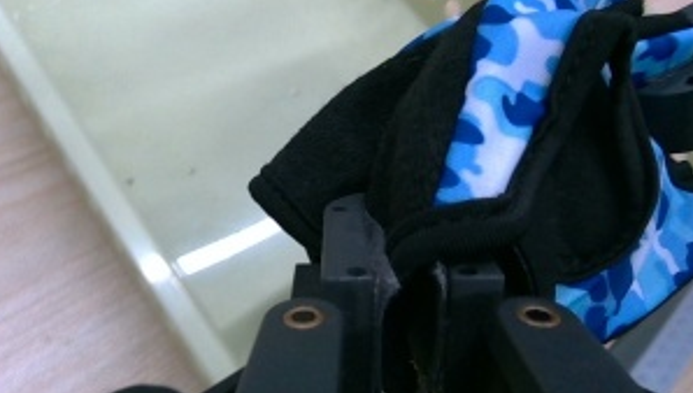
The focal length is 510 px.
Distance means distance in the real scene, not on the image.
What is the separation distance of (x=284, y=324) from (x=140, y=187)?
13.3cm

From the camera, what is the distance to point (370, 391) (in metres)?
0.08

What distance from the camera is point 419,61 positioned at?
98 millimetres

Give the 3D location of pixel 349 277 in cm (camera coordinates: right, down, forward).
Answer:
(0.1, 1.2, 7.7)

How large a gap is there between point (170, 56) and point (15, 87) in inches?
2.30

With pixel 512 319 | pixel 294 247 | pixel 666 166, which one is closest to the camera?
pixel 512 319

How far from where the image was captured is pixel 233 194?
194 mm

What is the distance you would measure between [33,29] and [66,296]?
0.11m

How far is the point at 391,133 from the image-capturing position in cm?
9.1

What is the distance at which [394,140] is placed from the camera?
9.1 centimetres

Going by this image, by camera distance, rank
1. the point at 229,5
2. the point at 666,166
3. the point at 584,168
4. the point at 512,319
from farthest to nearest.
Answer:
the point at 229,5 > the point at 666,166 > the point at 584,168 > the point at 512,319

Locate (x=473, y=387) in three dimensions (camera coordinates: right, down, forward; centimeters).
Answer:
(2.0, 2.9, 7.7)

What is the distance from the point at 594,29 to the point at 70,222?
166 mm

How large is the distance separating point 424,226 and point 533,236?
0.02 m

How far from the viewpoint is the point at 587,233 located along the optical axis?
9.3cm

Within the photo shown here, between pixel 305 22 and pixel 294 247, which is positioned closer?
pixel 294 247

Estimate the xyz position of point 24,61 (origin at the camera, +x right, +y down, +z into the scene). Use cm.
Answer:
(-10.1, -4.3, 15.9)

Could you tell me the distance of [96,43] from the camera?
203 mm

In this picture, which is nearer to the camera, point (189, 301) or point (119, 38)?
point (189, 301)

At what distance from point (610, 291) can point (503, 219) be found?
33 millimetres

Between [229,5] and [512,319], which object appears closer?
[512,319]

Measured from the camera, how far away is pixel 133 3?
219 millimetres

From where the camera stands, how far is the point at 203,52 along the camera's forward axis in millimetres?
220
